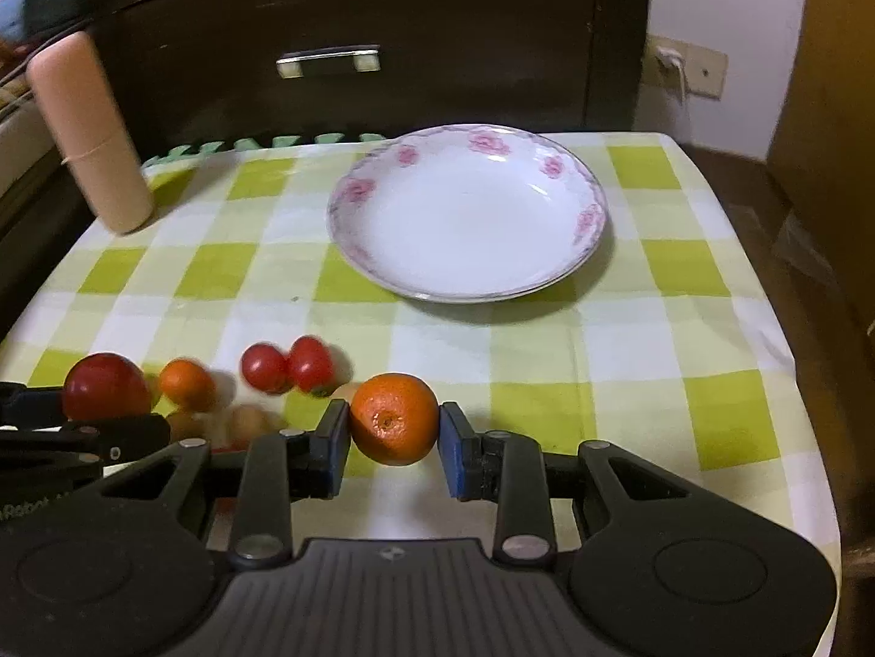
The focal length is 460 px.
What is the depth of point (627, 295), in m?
0.256
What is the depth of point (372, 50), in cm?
33.6
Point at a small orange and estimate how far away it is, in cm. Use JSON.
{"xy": [395, 418], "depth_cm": 13.3}
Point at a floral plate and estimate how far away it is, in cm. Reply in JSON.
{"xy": [585, 225], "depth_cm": 26.4}
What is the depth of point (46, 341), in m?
0.292
